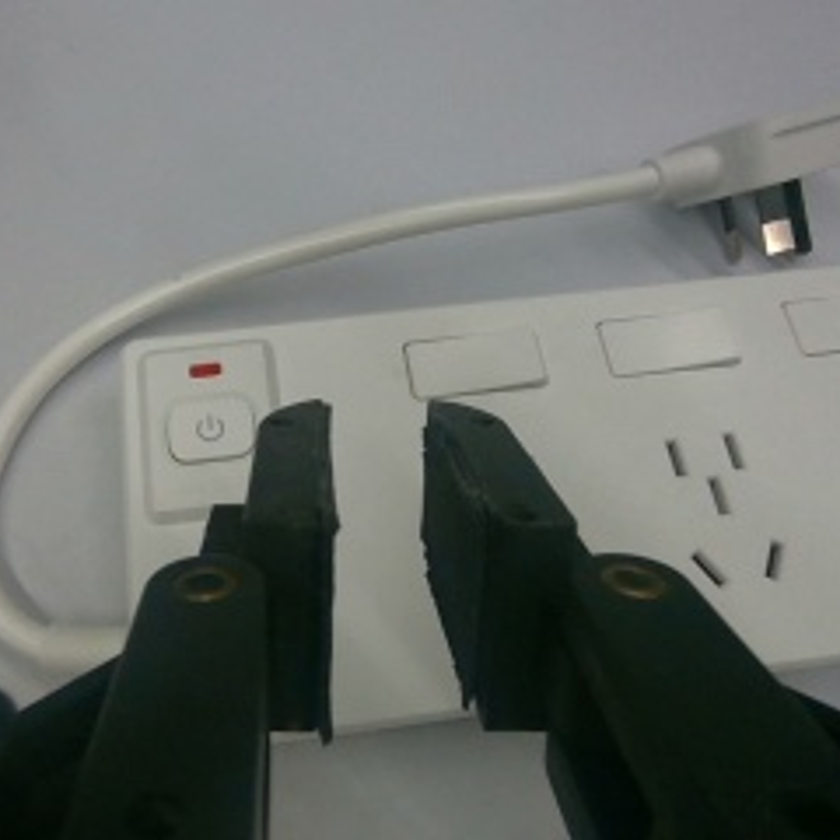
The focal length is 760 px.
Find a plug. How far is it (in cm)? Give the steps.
Pixel: (750, 162)
Endpoints: (752, 125), (781, 255)
Apparent span = √((781 − 752)² + (255 − 125)²) = 133 px
Real span ≈ 3.4 cm
Distance = focal length × real span / apparent span = 760 × 3.4 / 133 = 19.4 cm
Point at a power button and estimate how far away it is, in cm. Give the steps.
Pixel: (211, 421)
Endpoints: (211, 397), (211, 460)
Apparent span = 460 − 397 = 63 px
Real span ≈ 1.4 cm
Distance = focal length × real span / apparent span = 760 × 1.4 / 63 = 16.9 cm
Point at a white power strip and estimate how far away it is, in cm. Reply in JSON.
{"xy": [782, 425], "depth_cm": 16.1}
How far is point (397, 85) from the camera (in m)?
0.23
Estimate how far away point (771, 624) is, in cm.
14.7
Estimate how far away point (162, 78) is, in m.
0.23
